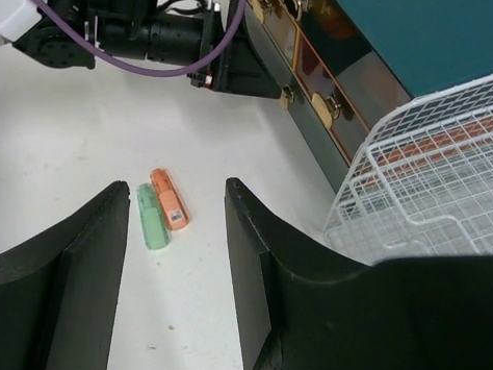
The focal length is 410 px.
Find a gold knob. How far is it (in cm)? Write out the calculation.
Location: (327, 108)
Opposite edges: (315, 92), (335, 119)
Size in the image = √((335 − 315)² + (119 − 92)²) = 34 px
Real size ≈ 3.5 cm
Distance = focal length × real size ÷ size in the image = 410 × 3.5 ÷ 34 = 42.2 cm
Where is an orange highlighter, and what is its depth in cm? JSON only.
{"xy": [174, 211], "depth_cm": 49.2}
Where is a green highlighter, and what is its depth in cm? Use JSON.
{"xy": [155, 233], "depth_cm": 48.5}
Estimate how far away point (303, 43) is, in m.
0.44
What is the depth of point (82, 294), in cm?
8.3
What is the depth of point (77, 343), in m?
0.08
